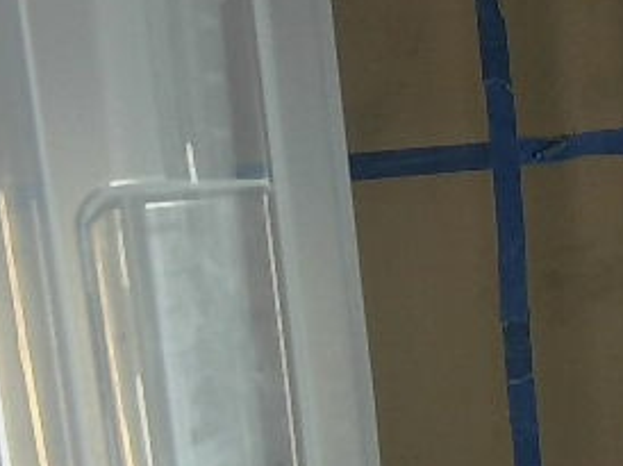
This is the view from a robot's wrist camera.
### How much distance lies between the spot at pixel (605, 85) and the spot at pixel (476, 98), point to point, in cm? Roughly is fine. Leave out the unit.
5

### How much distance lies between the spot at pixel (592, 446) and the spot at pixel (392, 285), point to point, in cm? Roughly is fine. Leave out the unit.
10

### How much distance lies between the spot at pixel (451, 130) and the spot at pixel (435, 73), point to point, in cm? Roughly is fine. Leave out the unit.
2

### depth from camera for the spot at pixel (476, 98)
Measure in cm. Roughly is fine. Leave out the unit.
37

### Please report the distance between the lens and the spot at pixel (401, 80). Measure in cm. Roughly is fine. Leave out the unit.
38

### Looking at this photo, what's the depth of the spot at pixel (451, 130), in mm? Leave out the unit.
376

